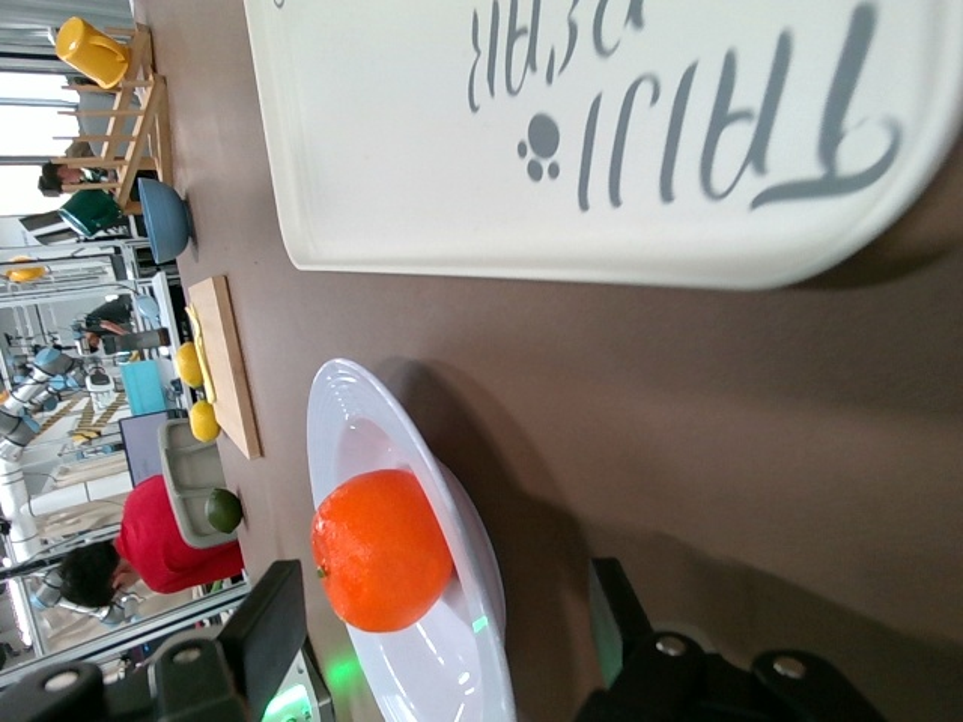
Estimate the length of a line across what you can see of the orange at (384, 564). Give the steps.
Actual size ≈ 7.2 cm
Edges: (349, 480), (410, 624)
Size in the image = √((410 - 349)² + (624 - 480)²) = 156 px
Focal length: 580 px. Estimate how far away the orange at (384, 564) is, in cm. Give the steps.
Depth = focal length × actual size / size in the image = 580 × 7.2 / 156 = 26.8 cm
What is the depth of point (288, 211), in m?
0.382
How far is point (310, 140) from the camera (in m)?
0.342
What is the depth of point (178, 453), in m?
1.569
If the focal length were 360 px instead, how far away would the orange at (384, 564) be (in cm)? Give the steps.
Depth = focal length × actual size / size in the image = 360 × 7.2 / 156 = 16.6 cm
